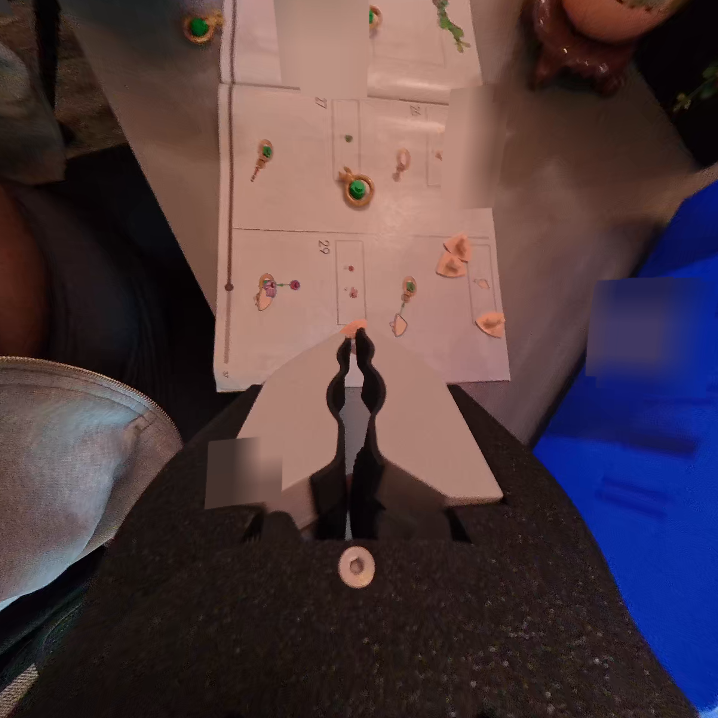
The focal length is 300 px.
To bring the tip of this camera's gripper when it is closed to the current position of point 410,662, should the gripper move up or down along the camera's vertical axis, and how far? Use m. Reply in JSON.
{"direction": "down", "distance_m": 0.051}

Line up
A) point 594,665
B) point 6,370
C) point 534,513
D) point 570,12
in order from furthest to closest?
1. point 570,12
2. point 6,370
3. point 534,513
4. point 594,665

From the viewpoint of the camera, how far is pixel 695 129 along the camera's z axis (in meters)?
0.231

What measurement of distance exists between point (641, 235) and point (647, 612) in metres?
0.247

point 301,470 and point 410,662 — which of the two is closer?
point 410,662

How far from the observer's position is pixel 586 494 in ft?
0.415

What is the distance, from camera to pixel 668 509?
0.098 m

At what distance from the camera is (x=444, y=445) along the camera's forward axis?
0.075 m

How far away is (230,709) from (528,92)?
1.114ft

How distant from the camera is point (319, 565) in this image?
1.94 inches

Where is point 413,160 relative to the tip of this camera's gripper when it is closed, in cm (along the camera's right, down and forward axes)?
(3.8, -12.3, 5.9)

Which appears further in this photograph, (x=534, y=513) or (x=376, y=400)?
(x=376, y=400)

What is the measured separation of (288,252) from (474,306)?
0.403 ft

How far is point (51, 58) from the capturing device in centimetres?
78.6

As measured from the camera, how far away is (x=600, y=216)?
22.0 cm

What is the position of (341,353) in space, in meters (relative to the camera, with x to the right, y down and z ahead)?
(-0.006, -0.002, 0.112)

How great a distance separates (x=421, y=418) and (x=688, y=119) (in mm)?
345

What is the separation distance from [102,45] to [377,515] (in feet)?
1.065

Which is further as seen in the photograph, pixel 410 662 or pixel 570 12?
pixel 570 12

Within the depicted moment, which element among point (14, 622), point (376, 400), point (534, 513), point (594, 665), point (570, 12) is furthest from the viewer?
point (14, 622)

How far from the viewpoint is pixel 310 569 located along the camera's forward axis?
49 millimetres

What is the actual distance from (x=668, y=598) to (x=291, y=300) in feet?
0.619

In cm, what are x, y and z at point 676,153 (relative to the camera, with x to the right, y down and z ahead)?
(25.0, -16.1, 23.7)

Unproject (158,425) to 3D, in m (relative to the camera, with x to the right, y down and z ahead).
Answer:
(-0.166, 0.055, 0.250)

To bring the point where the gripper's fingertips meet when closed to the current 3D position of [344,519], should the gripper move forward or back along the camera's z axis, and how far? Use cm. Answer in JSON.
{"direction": "forward", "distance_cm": 1.9}

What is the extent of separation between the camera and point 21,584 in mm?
174

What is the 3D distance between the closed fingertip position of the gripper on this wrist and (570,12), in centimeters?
26.4
